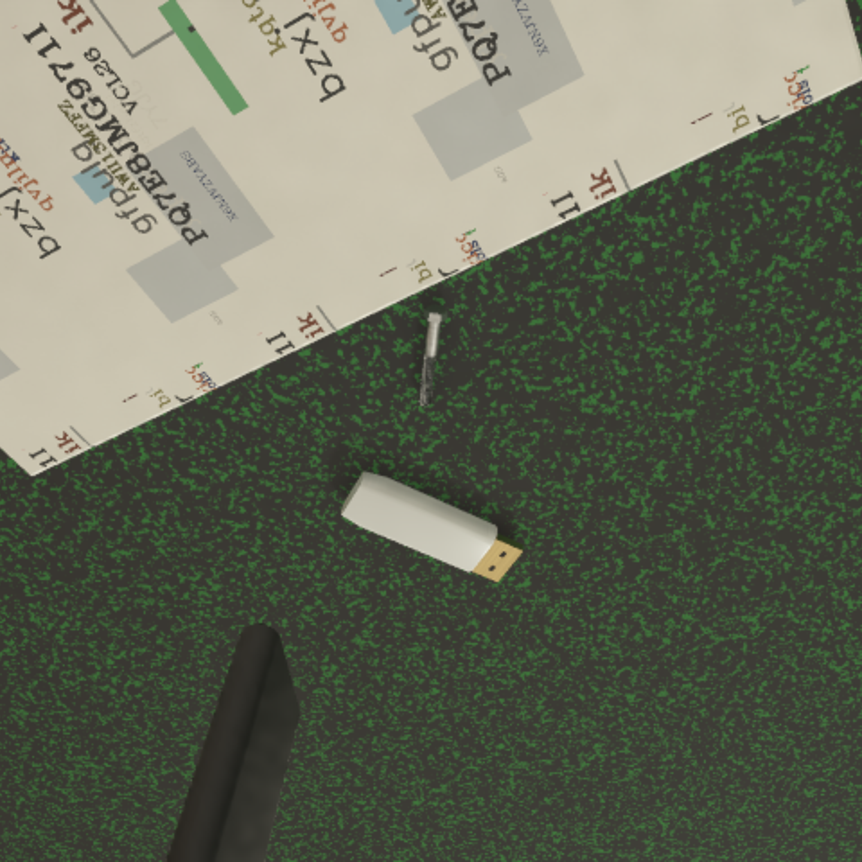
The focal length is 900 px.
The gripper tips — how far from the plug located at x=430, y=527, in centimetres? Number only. 13.4
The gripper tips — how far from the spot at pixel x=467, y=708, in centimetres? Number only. 19.8
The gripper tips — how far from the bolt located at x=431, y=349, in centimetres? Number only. 11.6
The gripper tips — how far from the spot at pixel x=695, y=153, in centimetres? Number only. 9.0
